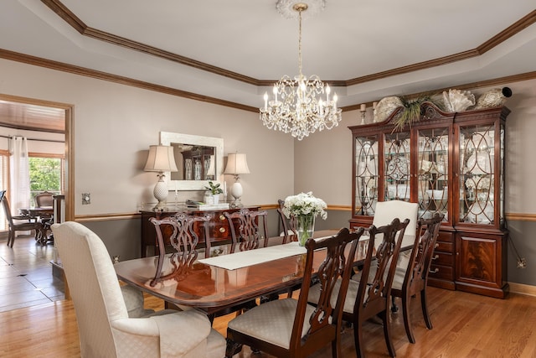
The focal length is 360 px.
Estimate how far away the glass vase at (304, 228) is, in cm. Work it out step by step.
Edges: (304, 215), (304, 246)
Actual size ≈ 25.2 cm
Apparent size = 246 − 215 = 31 px
Depth = focal length × actual size / apparent size = 360 × 25.2 / 31 = 292.6 cm
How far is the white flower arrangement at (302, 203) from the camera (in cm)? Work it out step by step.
Edges: (283, 204), (327, 206)
Actual size ≈ 34.4 cm
Apparent size = √((327 − 283)² + (206 − 204)²) = 44 px
Depth = focal length × actual size / apparent size = 360 × 34.4 / 44 = 281.5 cm
